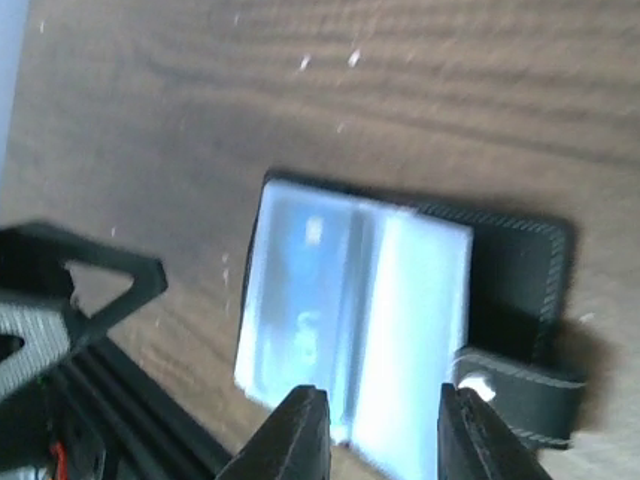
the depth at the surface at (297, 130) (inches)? Close to 10.7 inches.
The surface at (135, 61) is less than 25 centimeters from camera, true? No
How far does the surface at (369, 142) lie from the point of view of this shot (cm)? Estimated at 23.8 centimeters.
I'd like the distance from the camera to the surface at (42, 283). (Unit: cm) 27.0 centimeters or so.
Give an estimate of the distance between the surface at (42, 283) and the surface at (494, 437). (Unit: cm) ~24.4 centimeters
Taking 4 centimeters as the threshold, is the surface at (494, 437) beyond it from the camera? Yes
